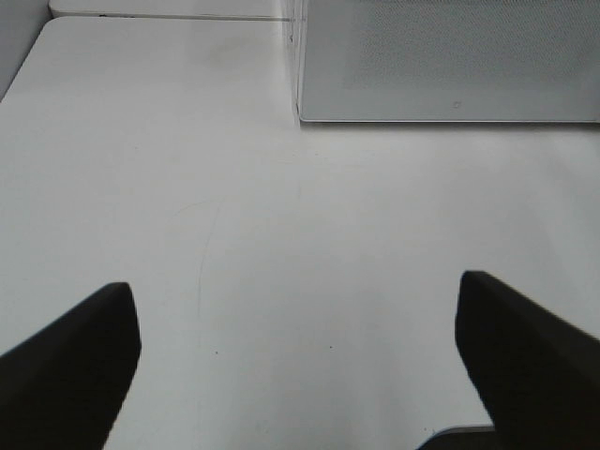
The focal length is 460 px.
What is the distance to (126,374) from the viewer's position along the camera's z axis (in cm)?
11.3

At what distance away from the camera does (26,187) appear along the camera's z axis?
459 mm

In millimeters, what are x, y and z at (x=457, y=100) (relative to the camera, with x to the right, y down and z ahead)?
(178, -115, 518)

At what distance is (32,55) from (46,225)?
295 millimetres

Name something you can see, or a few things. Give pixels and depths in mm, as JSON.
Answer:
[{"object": "bare tabletop", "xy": [282, 244], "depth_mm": 431}]

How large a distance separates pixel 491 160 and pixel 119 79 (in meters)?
0.46

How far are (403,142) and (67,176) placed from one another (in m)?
0.36

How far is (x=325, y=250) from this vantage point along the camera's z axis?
42.9 cm

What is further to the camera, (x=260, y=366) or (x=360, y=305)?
(x=360, y=305)

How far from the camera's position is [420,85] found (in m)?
0.50

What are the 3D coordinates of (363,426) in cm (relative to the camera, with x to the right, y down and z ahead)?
(4.6, 15.8, 33.3)

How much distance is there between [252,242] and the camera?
43.1cm

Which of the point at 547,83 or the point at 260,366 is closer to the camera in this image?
the point at 260,366

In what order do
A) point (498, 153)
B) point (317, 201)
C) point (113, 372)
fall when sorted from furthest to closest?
point (498, 153)
point (317, 201)
point (113, 372)

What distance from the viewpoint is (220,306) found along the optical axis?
0.39 meters

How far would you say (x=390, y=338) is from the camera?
37.6 centimetres

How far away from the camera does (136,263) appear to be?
1.343 feet

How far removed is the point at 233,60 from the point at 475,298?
0.57 metres
